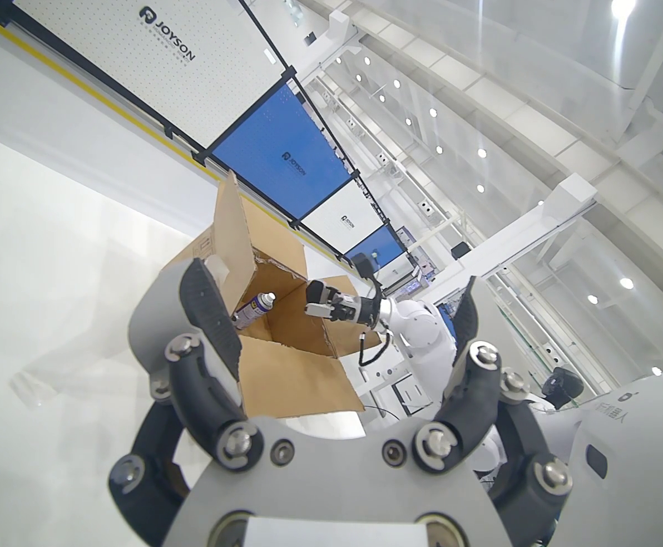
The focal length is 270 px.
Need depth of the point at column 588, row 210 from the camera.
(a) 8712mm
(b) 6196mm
b
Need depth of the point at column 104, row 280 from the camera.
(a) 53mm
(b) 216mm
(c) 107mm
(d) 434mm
d
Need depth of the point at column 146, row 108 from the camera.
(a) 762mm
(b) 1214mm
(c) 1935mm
c
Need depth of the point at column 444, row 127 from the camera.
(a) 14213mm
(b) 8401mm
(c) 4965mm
b
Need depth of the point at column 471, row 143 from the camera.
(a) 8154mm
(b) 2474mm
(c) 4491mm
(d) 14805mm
a
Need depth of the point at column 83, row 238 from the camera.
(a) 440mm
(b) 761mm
a
